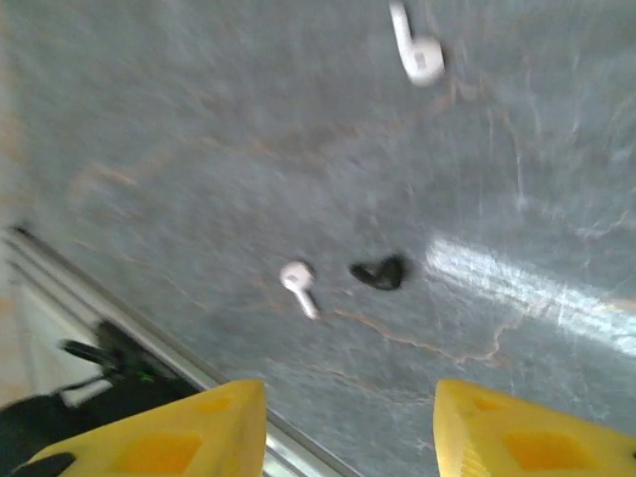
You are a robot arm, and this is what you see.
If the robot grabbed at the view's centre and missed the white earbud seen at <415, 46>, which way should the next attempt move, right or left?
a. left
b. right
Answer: b
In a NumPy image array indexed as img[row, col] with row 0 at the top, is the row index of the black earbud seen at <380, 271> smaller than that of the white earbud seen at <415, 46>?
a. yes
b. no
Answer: b
